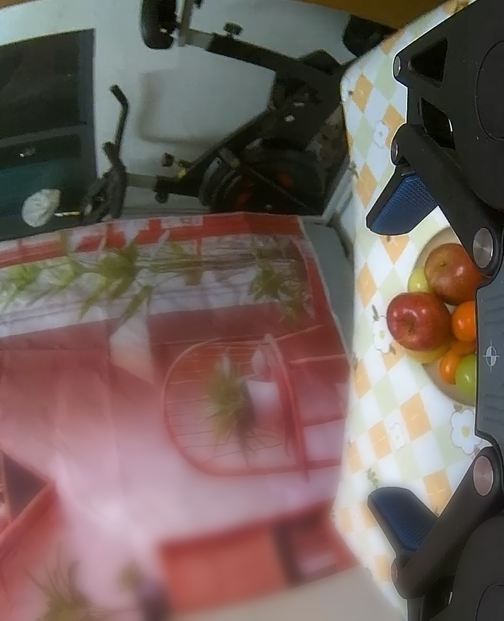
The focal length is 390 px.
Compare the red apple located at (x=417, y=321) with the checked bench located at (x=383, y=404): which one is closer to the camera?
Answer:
the red apple
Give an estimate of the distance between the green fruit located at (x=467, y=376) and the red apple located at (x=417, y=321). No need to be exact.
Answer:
about 3 in
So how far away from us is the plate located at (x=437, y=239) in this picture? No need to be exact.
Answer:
about 15 in
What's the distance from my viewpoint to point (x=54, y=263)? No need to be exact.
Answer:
about 46 in
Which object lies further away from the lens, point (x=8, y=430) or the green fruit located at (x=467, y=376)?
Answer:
point (x=8, y=430)
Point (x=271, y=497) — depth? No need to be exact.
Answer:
about 37 in
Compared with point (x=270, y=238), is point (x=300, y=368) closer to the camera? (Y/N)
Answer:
Y
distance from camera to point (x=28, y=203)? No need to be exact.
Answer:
about 62 in
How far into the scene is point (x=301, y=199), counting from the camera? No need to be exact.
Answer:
about 60 in
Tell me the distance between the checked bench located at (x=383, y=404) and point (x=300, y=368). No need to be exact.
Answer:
about 24 in
